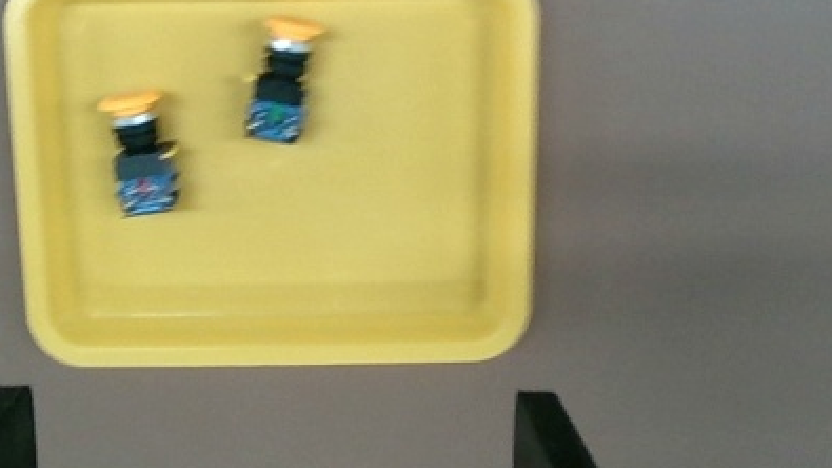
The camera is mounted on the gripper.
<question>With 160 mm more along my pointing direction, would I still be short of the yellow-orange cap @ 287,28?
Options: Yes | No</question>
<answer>Yes</answer>
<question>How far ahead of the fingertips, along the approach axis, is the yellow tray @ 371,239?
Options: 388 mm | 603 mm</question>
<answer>388 mm</answer>
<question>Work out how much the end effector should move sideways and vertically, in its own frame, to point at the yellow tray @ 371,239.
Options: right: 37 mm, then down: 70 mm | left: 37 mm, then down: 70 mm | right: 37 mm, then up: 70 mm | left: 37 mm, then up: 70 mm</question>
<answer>right: 37 mm, then down: 70 mm</answer>
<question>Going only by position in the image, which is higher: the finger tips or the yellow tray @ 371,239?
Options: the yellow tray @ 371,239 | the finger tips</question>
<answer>the yellow tray @ 371,239</answer>
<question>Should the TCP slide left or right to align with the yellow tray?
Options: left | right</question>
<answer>right</answer>
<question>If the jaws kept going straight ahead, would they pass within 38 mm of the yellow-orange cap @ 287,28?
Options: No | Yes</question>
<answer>No</answer>
